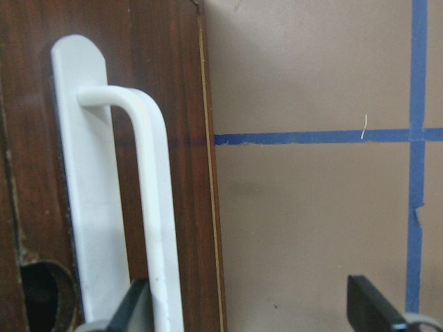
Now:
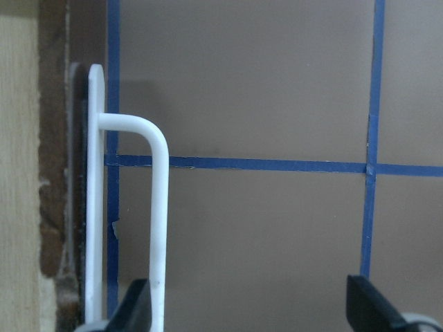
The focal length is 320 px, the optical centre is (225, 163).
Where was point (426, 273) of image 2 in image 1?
out of view
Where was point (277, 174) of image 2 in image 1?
out of view
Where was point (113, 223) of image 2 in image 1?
[418, 209]
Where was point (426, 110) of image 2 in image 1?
out of view
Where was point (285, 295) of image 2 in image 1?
out of view
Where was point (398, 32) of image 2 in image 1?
out of view
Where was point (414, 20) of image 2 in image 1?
out of view
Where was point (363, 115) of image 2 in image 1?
out of view
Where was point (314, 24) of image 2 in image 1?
out of view
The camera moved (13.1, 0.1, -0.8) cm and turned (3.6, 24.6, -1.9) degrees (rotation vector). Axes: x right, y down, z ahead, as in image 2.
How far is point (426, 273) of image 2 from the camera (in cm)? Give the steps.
In image 1: out of view, so can't triangulate
Depth by eye: about 31.9 cm
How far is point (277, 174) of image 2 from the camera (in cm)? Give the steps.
In image 1: out of view, so can't triangulate
Depth by eye: about 29.8 cm
